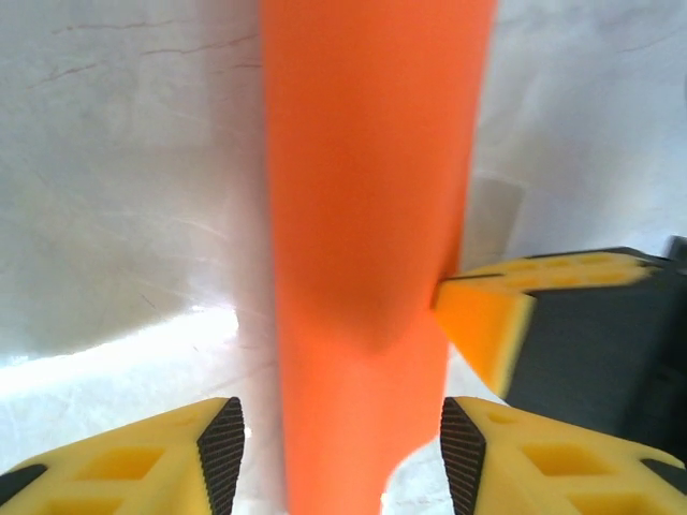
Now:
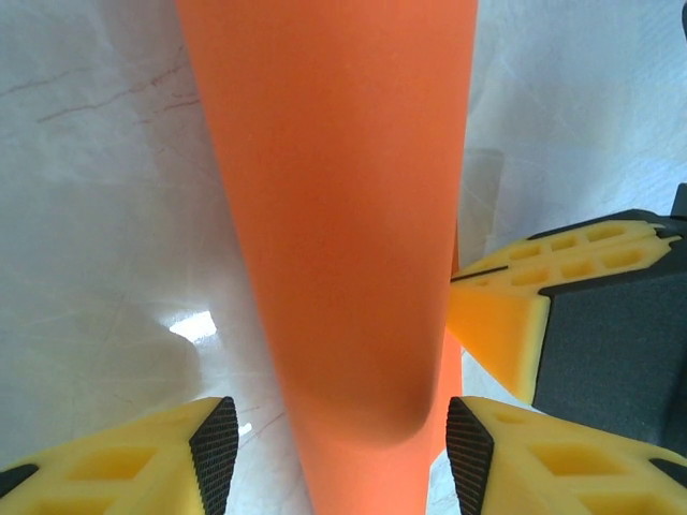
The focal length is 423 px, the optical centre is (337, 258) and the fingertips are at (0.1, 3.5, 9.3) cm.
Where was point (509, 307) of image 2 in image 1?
[495, 302]
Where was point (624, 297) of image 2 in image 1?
[601, 306]
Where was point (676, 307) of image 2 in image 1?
[644, 321]
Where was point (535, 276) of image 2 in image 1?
[525, 282]
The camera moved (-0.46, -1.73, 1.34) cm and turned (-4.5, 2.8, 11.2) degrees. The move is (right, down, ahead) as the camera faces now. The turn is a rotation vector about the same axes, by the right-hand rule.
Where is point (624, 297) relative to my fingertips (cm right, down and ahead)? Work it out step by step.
Same point in image 1: (601, 306)
Lens distortion: small
Corrected for the turn = (601, 306) rotated by (4.5, -2.8, -11.2) degrees = (574, 223)
Disparity in y = 223 - 297 = -74 px
Pixels from centre = 223 - 258 = -35 px
Depth = (focal length * move down - pixels from centre * move ahead) / disparity = (423 * (-1.73) - (-35) * 1.34) / (-74) = (-731.79 - (-46.9)) / (-74) = -684.89 / (-74) = 9.3 cm
Right of the camera = (x - centre x) * depth / focal length = (624 - 337) * 9.3 / 423 = 6.3 cm
Down from the camera = (y - centre y) * depth / focal length = (297 - 258) * 9.3 / 423 = 0.9 cm
Offset = (right, down, depth) - fingertips = (6.3, 0.9, 9.3) - (0.1, 3.5, 9.3) = (6.2, -2.6, 0.0) cm
Is that point where the fingertips would close? no
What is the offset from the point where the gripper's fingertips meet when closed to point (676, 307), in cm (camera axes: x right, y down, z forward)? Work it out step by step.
Same point in image 1: (644, 321)
Lens distortion: small
Corrected for the turn = (644, 321) rotated by (4.5, -2.8, -11.2) degrees = (616, 230)
Disparity in y = 230 - 307 = -77 px
Pixels from centre = 230 - 258 = -28 px
Depth = (focal length * move down - pixels from centre * move ahead) / disparity = (423 * (-1.73) - (-28) * 1.34) / (-77) = (-731.79 - (-37.52)) / (-77) = -694.27 / (-77) = 9.0 cm
Right of the camera = (x - centre x) * depth / focal length = (676 - 337) * 9.0 / 423 = 7.2 cm
Down from the camera = (y - centre y) * depth / focal length = (307 - 258) * 9.0 / 423 = 1.0 cm
Offset = (right, down, depth) - fingertips = (7.2, 1.0, 9.0) - (0.1, 3.5, 9.3) = (7.1, -2.5, -0.3) cm
Is that point where the fingertips would close? no
